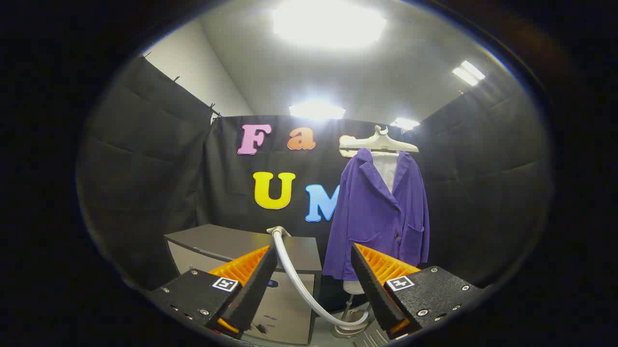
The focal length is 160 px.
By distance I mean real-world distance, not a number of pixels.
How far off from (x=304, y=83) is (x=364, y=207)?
2.47 metres

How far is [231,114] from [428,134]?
7.599 ft

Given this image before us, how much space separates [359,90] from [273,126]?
1.93 metres

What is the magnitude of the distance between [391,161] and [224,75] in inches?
89.14

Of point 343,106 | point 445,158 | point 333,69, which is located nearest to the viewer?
point 445,158

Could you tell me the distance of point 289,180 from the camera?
116.3 centimetres

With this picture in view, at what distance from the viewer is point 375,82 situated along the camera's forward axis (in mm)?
1918

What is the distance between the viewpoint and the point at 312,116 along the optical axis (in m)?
1.35

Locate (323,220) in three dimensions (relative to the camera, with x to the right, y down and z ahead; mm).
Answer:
(70, 334, 1097)

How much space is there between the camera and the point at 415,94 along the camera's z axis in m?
1.97

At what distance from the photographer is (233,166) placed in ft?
3.56

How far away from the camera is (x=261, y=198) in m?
1.09

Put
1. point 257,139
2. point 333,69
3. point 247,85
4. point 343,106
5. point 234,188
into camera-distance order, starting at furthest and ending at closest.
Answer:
point 343,106, point 247,85, point 333,69, point 257,139, point 234,188

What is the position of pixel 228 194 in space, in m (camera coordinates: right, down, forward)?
(-0.616, 0.126, 1.030)

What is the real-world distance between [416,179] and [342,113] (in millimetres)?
2943

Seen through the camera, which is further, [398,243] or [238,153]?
[238,153]

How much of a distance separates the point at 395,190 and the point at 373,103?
278.2 centimetres

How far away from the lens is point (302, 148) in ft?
4.08

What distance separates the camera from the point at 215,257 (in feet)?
1.09

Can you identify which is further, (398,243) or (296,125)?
(296,125)

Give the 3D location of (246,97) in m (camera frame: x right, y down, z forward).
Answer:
(-1.205, -1.711, 2.295)

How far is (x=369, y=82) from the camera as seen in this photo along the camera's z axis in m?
1.95

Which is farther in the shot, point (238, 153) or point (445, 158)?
point (238, 153)
